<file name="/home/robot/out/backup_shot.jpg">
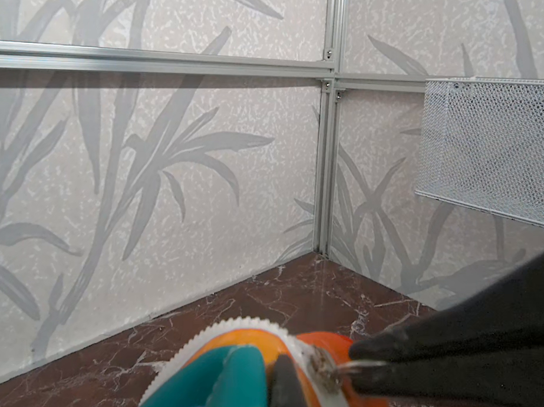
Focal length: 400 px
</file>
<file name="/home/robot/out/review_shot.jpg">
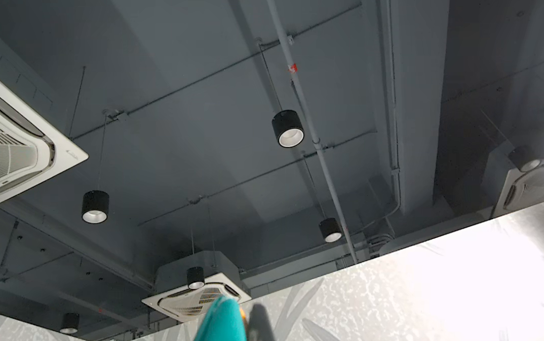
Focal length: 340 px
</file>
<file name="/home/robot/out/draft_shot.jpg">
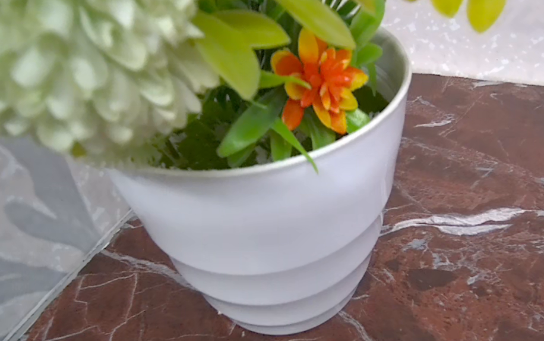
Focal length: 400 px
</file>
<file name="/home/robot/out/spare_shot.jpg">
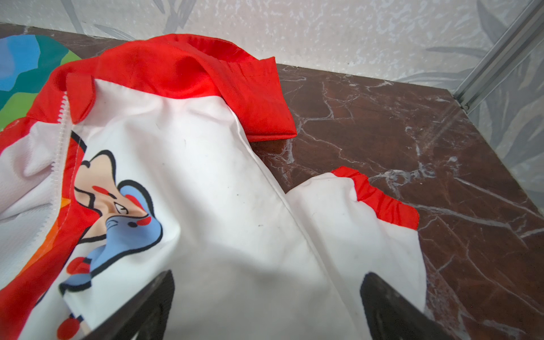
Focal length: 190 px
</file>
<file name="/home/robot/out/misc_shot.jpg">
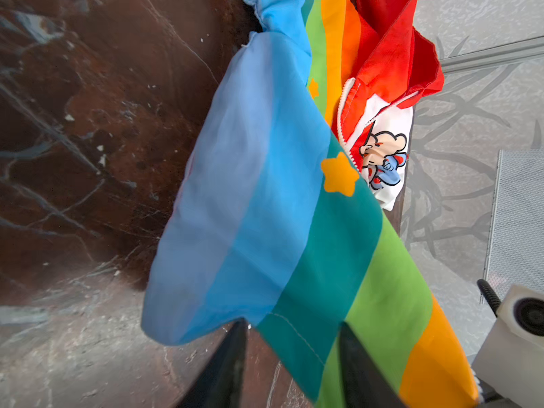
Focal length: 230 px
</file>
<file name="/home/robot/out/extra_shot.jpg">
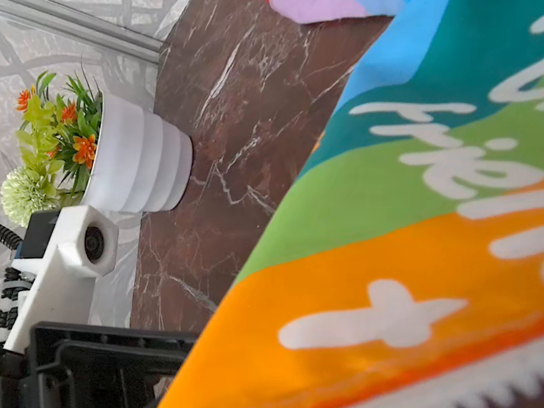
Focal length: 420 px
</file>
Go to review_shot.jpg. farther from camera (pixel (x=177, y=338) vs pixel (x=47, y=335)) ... pixel (x=177, y=338)
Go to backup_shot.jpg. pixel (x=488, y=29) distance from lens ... 64.9 cm
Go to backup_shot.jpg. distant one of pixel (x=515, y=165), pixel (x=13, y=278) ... pixel (x=515, y=165)
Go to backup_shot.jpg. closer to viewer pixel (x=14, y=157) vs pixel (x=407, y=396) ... pixel (x=407, y=396)
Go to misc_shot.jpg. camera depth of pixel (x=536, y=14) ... 46.1 cm
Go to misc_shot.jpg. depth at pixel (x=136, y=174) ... 13.4 cm
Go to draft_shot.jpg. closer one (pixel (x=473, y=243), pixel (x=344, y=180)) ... pixel (x=344, y=180)
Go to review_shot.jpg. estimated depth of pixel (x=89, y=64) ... 238.5 cm
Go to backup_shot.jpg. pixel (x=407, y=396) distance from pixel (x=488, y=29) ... 70.8 cm
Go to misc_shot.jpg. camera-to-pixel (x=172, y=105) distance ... 14.5 cm
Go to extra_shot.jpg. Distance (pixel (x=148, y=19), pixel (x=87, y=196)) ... 38.9 cm
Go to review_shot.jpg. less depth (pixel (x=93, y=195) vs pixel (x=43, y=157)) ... pixel (x=43, y=157)
